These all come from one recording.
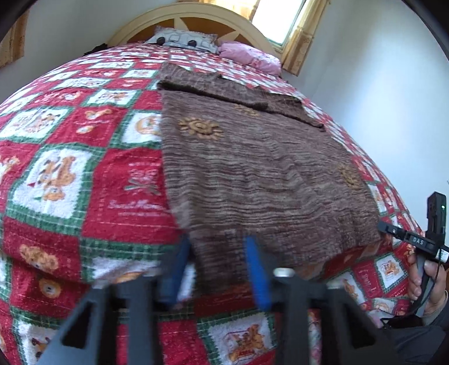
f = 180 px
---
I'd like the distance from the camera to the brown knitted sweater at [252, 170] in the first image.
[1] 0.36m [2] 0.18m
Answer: [2]
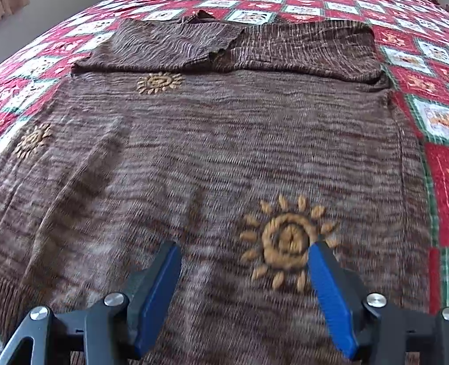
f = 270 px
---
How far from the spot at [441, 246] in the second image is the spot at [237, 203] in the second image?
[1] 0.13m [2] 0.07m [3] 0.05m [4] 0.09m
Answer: [1]
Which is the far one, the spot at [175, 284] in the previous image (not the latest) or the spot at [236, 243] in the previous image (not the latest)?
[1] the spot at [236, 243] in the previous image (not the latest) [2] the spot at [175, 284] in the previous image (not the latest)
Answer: [1]
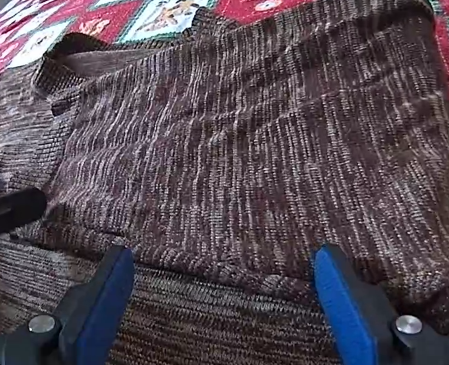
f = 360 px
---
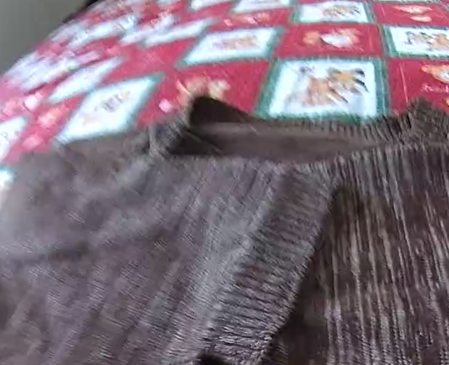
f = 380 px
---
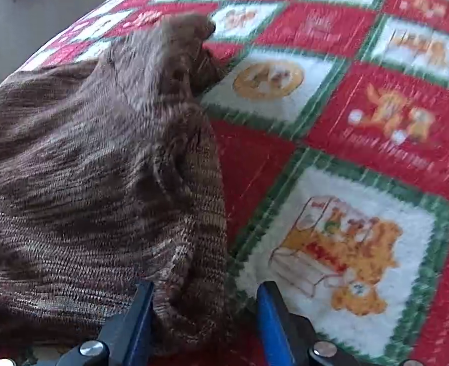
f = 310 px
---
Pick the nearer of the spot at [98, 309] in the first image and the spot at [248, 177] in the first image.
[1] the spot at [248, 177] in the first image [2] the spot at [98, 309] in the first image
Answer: [2]
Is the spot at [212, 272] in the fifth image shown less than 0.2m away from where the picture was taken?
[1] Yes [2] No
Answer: [1]
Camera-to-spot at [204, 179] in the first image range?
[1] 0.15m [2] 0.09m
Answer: [1]
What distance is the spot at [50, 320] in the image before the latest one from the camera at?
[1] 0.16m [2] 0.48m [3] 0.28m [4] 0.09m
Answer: [1]
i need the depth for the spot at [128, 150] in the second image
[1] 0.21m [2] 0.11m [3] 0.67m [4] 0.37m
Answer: [1]
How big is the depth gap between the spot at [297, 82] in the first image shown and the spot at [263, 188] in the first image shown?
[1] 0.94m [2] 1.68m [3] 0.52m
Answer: [2]
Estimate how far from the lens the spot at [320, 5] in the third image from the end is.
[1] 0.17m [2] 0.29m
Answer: [1]
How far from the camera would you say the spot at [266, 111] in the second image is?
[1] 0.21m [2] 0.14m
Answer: [1]
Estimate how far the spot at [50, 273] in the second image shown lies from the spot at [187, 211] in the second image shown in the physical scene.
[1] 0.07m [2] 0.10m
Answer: [2]
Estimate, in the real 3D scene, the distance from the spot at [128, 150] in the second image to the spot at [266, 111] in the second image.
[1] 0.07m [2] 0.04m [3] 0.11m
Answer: [3]
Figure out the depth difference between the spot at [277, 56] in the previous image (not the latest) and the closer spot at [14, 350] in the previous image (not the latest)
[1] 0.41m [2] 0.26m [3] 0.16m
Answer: [3]
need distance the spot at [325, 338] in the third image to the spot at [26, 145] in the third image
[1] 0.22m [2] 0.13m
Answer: [1]
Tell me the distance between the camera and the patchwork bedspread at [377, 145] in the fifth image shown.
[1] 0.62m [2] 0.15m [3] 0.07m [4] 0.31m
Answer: [2]
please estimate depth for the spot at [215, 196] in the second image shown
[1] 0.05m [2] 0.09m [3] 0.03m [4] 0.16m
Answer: [4]
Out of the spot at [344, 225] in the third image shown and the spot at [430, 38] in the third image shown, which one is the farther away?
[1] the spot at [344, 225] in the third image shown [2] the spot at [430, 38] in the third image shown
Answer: [2]
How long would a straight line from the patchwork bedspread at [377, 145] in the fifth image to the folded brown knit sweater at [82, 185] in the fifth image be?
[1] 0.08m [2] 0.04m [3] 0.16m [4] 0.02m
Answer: [3]
